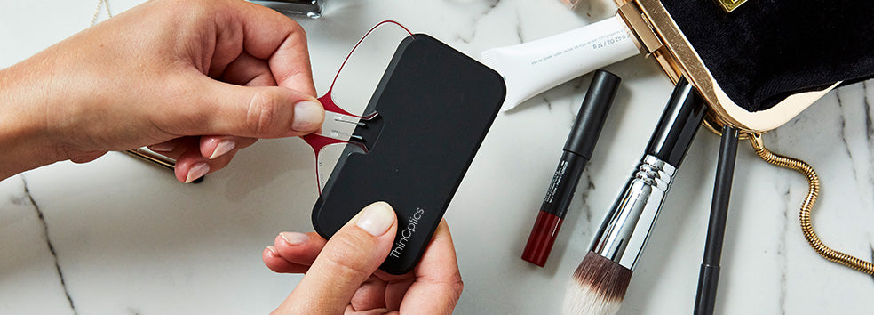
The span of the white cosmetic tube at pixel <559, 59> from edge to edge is 1.0in.
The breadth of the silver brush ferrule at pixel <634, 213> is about 0.9in.
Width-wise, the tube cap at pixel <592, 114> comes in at 0.6in.
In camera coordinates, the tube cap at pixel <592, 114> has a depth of 16.1in.
